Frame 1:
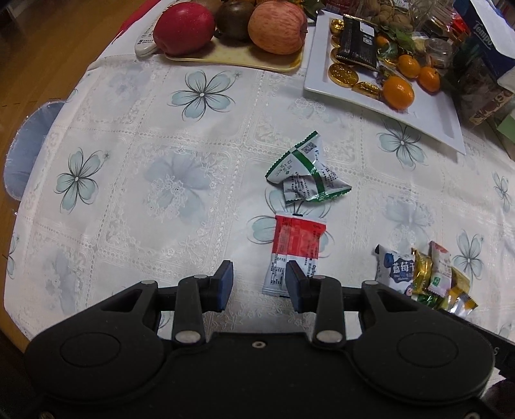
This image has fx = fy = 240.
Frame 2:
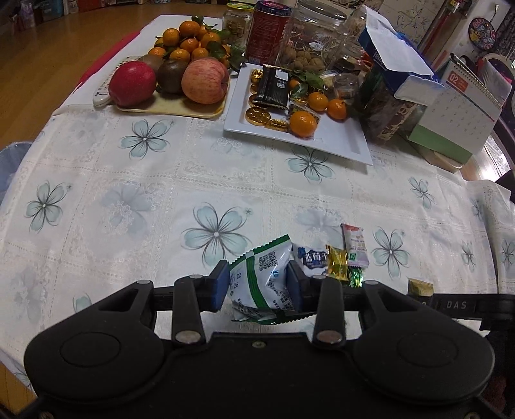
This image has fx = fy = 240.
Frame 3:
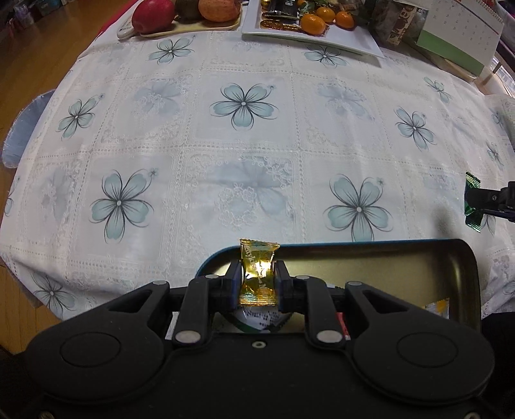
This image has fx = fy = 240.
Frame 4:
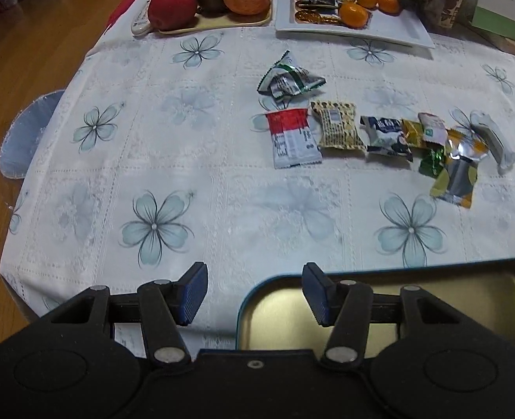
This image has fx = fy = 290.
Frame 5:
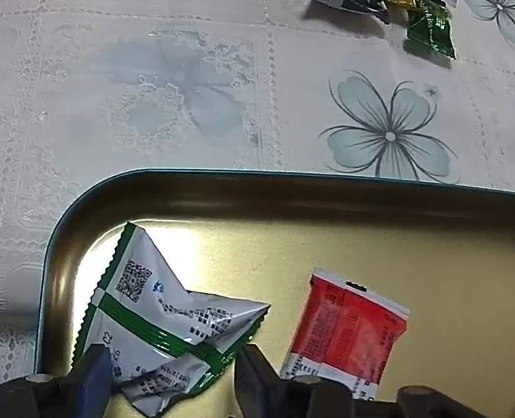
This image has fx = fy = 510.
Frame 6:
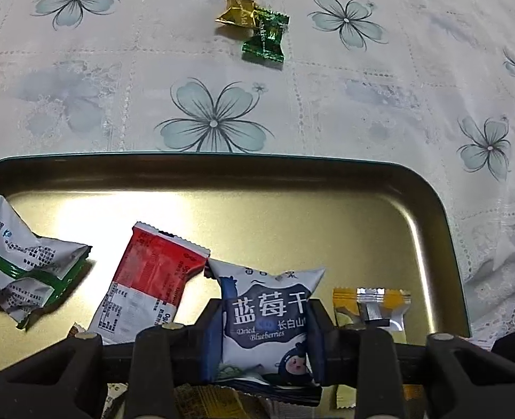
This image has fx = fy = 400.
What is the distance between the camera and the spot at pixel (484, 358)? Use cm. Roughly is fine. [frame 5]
22
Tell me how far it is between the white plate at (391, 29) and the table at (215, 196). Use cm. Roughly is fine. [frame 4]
40
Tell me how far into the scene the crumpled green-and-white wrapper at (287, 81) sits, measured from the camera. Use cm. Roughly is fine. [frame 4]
32
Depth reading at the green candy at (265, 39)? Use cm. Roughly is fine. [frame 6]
29
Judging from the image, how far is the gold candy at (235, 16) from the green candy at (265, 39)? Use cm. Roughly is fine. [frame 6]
3
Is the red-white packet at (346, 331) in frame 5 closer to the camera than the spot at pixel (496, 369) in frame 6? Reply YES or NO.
NO
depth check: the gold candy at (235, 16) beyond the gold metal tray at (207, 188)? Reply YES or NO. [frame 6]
YES
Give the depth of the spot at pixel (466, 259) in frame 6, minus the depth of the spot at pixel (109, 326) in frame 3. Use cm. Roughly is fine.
21
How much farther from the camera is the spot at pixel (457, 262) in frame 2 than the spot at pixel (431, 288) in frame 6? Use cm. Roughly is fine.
9
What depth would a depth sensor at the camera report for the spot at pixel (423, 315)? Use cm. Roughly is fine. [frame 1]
6
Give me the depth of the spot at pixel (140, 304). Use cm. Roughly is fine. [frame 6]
21
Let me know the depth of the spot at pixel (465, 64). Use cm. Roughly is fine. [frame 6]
37
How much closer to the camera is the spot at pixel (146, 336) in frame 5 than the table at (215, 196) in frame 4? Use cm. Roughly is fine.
13
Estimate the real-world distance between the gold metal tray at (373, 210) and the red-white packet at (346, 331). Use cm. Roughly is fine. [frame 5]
6
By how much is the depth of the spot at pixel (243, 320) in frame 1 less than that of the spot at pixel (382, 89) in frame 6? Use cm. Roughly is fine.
12
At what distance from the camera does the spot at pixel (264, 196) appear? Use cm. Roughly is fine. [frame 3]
24
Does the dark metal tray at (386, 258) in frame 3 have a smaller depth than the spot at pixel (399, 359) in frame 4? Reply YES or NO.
NO
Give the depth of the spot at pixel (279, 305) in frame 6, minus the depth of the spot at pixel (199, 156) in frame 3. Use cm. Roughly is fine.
-10
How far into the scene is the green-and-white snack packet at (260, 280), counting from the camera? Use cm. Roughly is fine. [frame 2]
14
